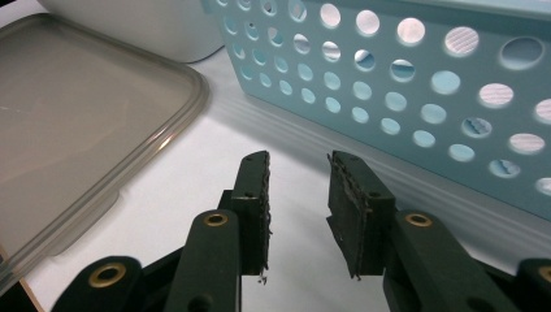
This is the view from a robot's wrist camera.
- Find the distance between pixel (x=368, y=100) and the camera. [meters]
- 0.125 m
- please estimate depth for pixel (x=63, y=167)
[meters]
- 0.179 m
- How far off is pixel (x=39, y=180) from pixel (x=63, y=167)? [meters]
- 0.015 m
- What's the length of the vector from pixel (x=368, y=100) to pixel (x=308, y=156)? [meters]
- 0.045 m
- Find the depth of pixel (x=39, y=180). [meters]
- 0.175 m
